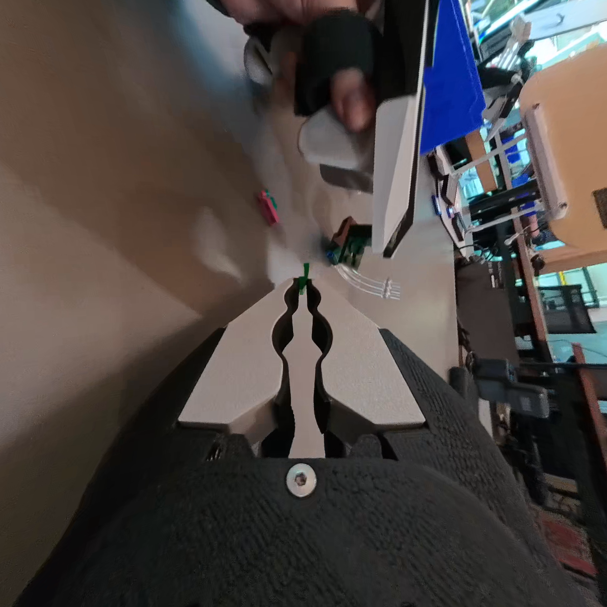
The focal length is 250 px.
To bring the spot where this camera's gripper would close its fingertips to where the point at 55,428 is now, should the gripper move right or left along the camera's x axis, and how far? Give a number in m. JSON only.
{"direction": "left", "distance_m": 0.081}

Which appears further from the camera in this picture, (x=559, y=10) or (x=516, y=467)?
(x=516, y=467)

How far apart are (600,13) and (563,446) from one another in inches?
90.42

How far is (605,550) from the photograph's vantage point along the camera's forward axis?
3.125 feet

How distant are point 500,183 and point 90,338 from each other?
110.39 inches

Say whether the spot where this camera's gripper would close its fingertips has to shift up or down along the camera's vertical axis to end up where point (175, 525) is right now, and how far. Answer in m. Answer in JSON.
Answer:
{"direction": "down", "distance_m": 0.052}

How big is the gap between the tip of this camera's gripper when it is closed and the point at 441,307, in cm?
33.1

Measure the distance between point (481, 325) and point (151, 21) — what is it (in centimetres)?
62.1

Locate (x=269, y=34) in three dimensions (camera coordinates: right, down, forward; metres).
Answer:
(-0.019, -0.153, 0.144)

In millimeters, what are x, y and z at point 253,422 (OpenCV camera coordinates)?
(-13, 31, 67)

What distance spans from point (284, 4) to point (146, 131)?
0.287 feet

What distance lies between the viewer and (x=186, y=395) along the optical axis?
71 mm

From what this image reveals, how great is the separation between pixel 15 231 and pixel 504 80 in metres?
0.910

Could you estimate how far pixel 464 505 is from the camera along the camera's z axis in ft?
0.154

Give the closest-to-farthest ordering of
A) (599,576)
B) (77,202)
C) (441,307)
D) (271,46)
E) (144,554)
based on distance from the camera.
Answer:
1. (144,554)
2. (77,202)
3. (271,46)
4. (441,307)
5. (599,576)

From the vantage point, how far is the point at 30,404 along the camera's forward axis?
0.081 meters

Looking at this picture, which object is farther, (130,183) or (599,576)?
(599,576)

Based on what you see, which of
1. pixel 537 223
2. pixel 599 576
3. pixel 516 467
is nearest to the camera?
pixel 599 576

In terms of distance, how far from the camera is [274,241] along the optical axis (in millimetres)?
170

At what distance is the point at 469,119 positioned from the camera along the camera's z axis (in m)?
0.335

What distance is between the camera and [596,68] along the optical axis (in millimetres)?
431

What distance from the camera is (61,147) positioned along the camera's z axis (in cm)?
9.8

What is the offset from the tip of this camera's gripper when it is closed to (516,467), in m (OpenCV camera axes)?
(1.450, 1.128, 1.578)

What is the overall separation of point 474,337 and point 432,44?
0.510m

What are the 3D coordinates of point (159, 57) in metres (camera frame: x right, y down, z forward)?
(-0.076, -0.130, 0.134)

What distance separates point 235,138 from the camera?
0.162 metres

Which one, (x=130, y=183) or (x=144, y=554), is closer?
(x=144, y=554)
